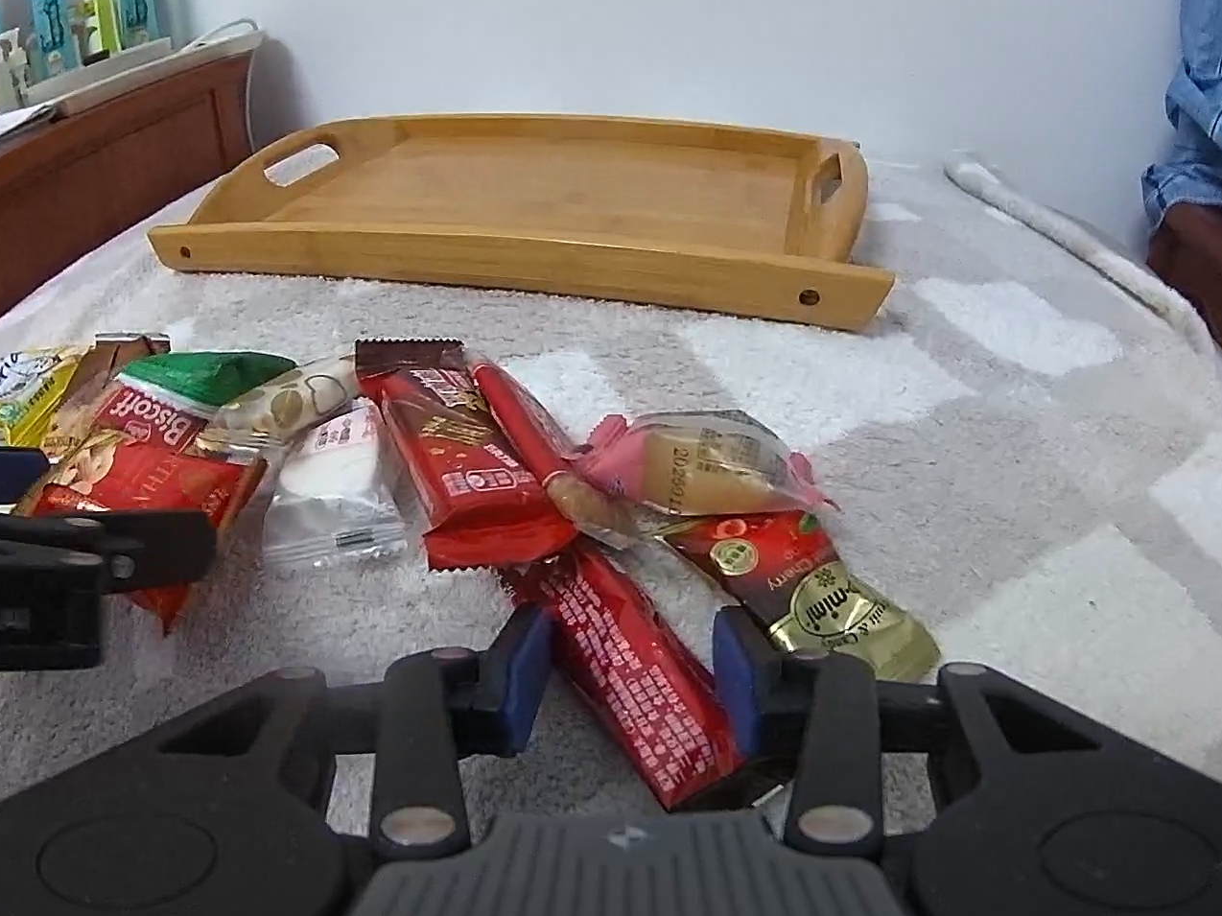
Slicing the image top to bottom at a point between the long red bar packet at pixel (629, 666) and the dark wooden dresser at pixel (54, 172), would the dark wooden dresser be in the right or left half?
Left.
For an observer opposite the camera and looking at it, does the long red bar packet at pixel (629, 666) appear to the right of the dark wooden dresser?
No.
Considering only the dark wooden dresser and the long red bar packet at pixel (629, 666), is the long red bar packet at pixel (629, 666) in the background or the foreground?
The foreground.
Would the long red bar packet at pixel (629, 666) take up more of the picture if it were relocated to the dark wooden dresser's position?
No.
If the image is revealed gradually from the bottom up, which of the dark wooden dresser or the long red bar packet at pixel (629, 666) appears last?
The dark wooden dresser.
